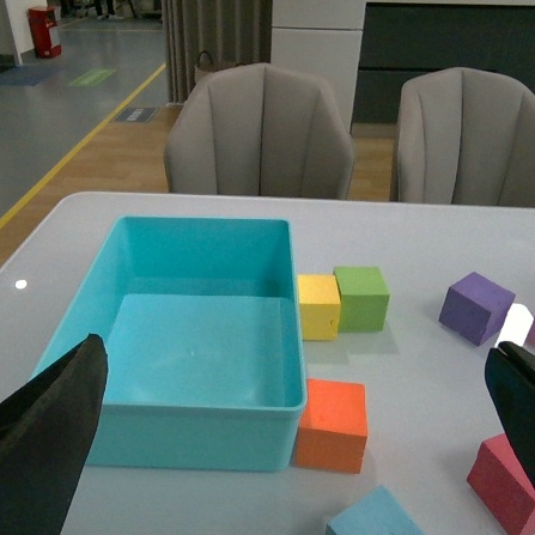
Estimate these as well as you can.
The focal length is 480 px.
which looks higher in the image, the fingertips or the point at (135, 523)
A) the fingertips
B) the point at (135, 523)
A
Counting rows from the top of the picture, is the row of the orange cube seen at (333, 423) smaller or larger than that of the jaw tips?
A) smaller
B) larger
B
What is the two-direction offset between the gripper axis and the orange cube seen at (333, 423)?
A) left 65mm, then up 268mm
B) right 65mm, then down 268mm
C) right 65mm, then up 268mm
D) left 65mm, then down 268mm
B
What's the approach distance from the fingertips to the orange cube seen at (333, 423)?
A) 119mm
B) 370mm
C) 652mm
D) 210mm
D
